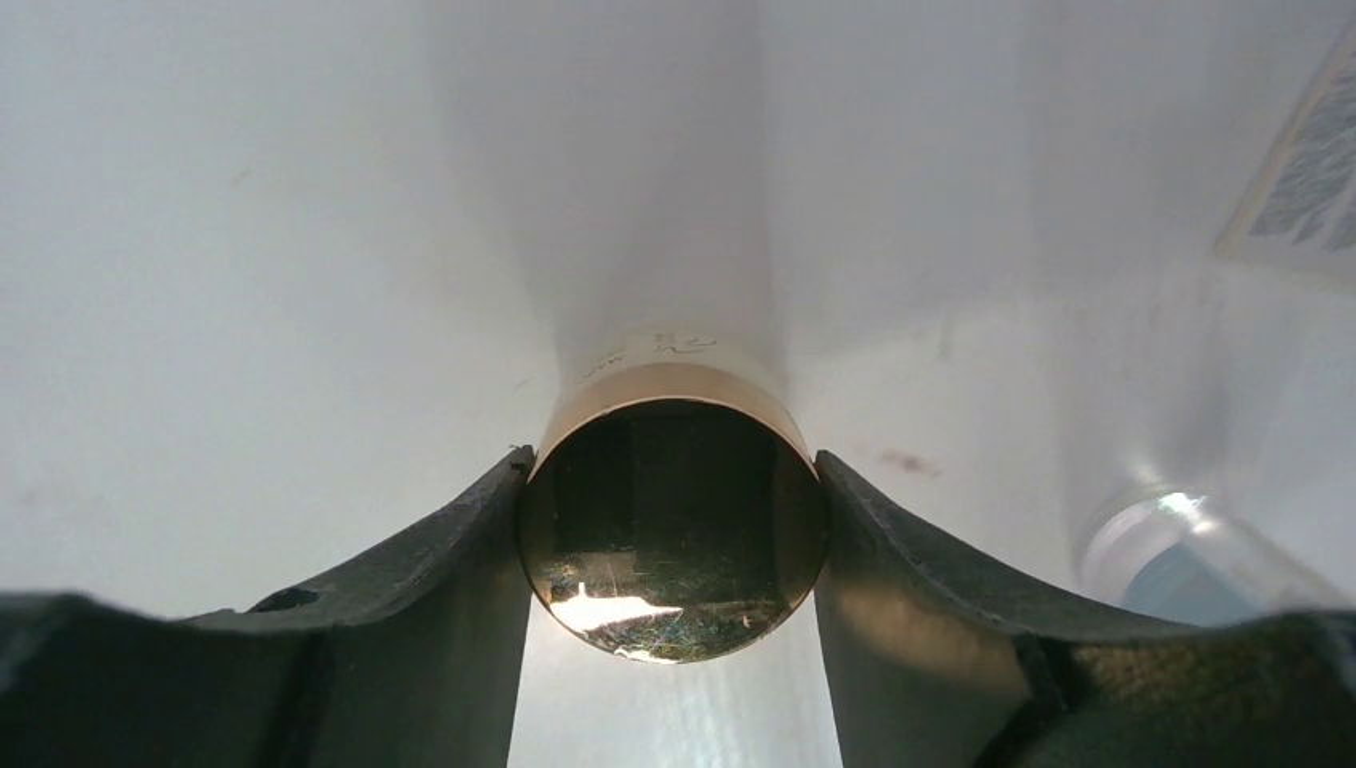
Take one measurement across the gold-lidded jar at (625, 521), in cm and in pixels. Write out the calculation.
True span ≈ 5.5 cm
Endpoints: (526, 572), (799, 435)
Apparent span = √((799 − 526)² + (572 − 435)²) = 305 px
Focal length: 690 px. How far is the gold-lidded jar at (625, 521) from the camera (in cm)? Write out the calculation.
Depth = focal length × true span / apparent span = 690 × 5.5 / 305 = 12.4 cm
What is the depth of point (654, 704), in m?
0.205
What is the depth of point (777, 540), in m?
0.124
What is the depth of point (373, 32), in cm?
14.5
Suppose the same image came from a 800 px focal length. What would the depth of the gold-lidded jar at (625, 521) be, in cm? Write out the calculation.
Depth = focal length × true span / apparent span = 800 × 5.5 / 305 = 14.4 cm
